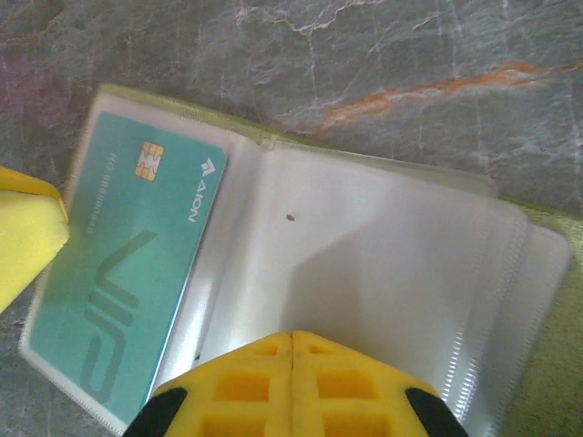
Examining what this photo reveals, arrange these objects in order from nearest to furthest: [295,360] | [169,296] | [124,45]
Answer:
1. [295,360]
2. [169,296]
3. [124,45]

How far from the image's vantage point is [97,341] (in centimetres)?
11.4

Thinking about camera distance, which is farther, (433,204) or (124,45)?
(124,45)

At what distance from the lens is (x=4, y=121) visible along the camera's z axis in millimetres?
168

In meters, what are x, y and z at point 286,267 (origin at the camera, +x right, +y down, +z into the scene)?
(-0.002, 0.014, 0.095)

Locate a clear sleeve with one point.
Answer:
[383,264]

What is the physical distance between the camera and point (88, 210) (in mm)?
118

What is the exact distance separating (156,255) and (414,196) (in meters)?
0.075

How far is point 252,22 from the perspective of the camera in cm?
11.5

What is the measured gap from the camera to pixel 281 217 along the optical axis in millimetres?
95

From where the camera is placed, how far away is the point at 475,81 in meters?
0.088

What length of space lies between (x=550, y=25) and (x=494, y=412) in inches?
3.54

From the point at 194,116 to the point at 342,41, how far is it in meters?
0.050

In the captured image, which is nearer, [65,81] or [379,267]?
[379,267]

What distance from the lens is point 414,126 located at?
9.3cm

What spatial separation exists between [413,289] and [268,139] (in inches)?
2.26

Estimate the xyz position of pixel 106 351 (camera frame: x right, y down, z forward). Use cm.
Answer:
(-6.0, 4.3, 11.2)

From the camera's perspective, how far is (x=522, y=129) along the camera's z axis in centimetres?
8.3
